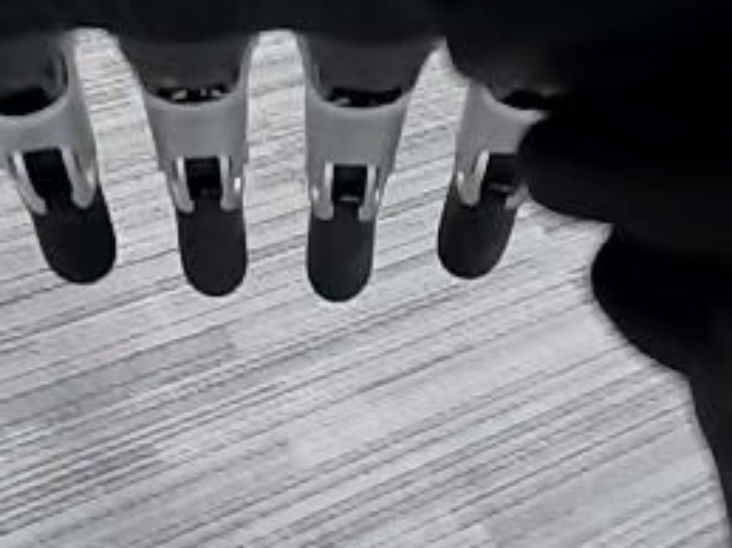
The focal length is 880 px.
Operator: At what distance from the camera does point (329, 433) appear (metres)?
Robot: 0.693 metres
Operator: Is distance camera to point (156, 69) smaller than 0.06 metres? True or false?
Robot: false
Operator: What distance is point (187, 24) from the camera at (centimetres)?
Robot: 9.3 centimetres
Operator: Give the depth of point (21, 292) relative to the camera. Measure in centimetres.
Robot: 69.3 centimetres
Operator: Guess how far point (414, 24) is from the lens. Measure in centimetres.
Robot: 7.7 centimetres
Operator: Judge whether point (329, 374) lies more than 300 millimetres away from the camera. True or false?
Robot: true
